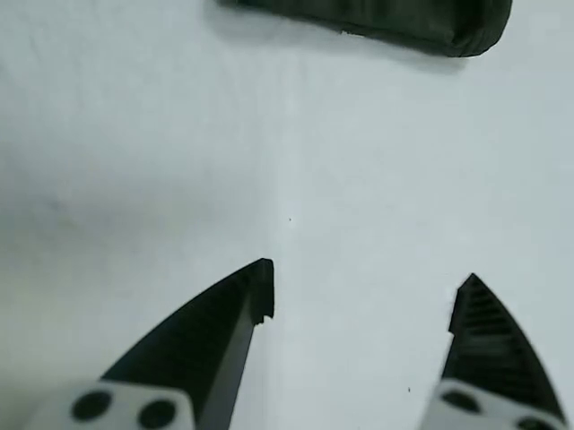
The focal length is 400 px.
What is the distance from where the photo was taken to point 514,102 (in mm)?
253

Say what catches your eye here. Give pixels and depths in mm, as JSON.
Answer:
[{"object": "dark green shirt", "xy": [395, 21], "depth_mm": 216}]

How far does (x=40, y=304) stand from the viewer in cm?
18.3

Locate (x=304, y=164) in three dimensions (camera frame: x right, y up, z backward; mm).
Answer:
(4, 27, -217)

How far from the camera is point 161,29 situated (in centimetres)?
20.3

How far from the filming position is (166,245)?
0.197m

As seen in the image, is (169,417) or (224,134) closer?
(169,417)

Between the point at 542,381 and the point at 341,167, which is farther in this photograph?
the point at 341,167

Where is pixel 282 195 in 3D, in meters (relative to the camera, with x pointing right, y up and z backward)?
(-0.008, 0.010, -0.213)

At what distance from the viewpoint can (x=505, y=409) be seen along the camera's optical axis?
73 millimetres

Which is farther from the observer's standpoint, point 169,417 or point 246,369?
point 246,369

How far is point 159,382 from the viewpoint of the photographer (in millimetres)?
82

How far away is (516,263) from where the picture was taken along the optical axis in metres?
0.246

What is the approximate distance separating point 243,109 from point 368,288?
117 millimetres

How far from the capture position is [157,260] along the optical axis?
7.71 inches

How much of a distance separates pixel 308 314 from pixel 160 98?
133 mm

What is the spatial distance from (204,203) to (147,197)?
2.7 cm

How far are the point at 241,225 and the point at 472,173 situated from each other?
141 millimetres
